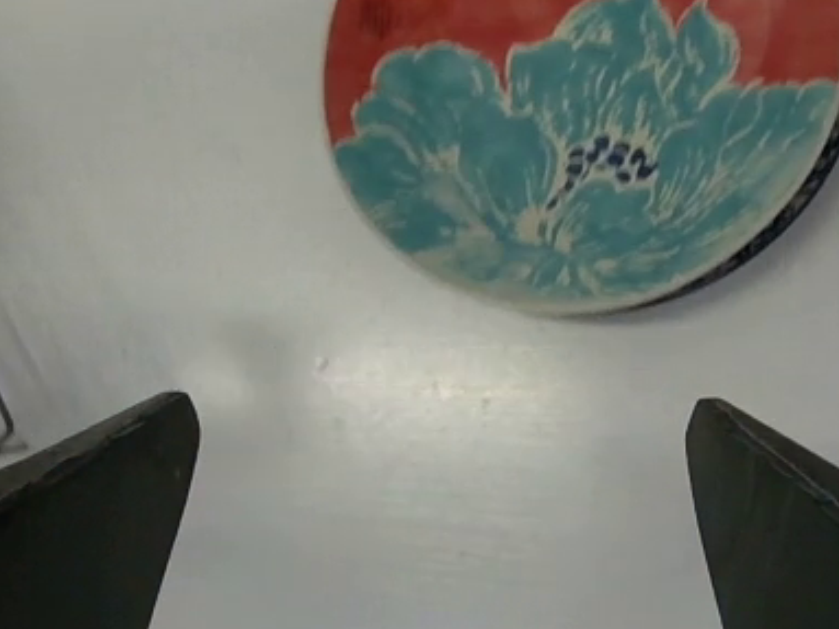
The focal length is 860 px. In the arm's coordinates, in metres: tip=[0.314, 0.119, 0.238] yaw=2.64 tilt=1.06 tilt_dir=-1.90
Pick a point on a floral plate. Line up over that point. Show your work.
Floral plate: pixel (594, 60)
Spot straight below the gripper: (616, 435)
Offset right in the picture ≈ -0.002 m
Offset up in the picture ≈ 0.157 m
Picture right, in the arm's axes = (cos(yaw), sin(yaw)) = (cos(2.64), sin(2.64)) = (-0.877, 0.481)
Picture up, in the arm's axes = (-sin(yaw), cos(yaw)) = (-0.481, -0.877)
Move = offset right · picture right + offset up · picture up = -0.002 · (-0.877, 0.481) + 0.157 · (-0.481, -0.877) = (-0.074, -0.139) m
New position = tip + move = (0.314, 0.119) + (-0.074, -0.139) = (0.240, -0.020) m
Length of the move = √((-0.074)² + (-0.139)²) = 0.157 m
Already lined up (within 0.02 m)? 0.157 ≥ 0.02, so no
